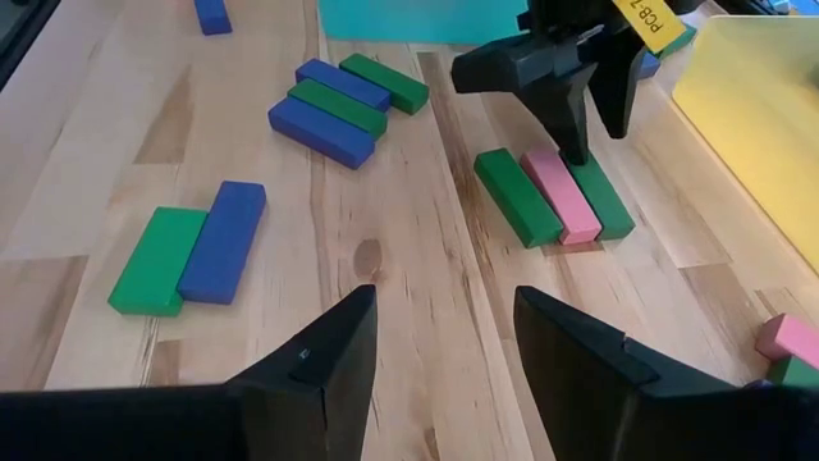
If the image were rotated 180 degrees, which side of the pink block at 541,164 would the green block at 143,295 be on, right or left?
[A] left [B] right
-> [B]
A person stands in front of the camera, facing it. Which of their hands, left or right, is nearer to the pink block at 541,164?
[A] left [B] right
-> [A]
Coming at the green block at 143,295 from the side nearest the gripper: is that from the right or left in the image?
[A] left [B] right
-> [B]
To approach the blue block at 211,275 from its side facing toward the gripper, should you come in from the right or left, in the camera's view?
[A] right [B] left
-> [A]
